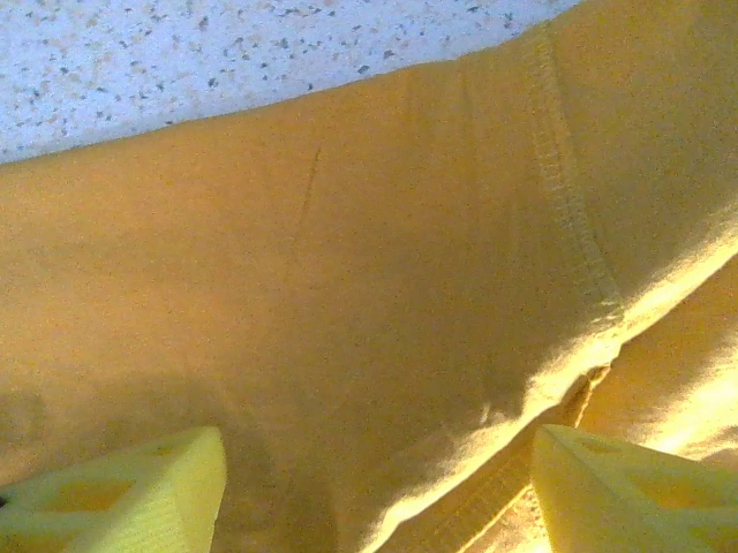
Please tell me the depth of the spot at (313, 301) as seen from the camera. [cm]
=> Approx. 13.2 cm.
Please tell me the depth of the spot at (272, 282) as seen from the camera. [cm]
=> Approx. 13.4 cm.
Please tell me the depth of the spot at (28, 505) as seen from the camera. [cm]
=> Approx. 6.3 cm.
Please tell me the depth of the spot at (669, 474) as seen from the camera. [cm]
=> Approx. 7.0 cm.
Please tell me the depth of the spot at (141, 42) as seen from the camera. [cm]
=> Approx. 14.4 cm.
